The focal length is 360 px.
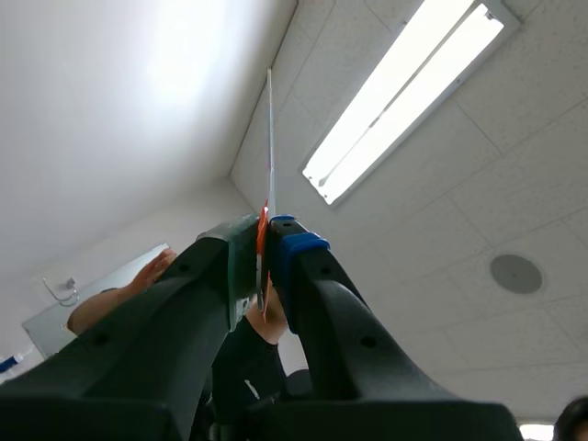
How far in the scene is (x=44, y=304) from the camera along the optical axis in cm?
197.4

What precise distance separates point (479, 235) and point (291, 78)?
3.761ft

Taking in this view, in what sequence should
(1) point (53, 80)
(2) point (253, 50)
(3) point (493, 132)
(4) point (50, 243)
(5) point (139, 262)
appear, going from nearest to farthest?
1. (1) point (53, 80)
2. (3) point (493, 132)
3. (2) point (253, 50)
4. (4) point (50, 243)
5. (5) point (139, 262)

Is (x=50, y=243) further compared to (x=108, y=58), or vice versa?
(x=50, y=243)

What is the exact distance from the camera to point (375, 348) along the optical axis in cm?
6.5

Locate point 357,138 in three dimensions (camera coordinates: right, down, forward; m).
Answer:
(0.275, -0.379, 1.696)

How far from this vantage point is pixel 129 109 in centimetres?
140.0

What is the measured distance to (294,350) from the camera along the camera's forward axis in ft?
7.736

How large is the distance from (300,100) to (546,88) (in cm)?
106.2

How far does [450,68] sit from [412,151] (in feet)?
1.195

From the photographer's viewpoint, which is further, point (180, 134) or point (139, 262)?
point (139, 262)

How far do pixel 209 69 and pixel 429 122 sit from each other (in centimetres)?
94.0

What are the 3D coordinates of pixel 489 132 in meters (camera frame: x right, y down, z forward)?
(0.686, -0.311, 1.289)

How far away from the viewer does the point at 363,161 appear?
174.6 centimetres

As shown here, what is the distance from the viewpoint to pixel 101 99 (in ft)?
4.157

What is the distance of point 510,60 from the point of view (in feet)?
3.740

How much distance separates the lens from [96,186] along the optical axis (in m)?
1.670
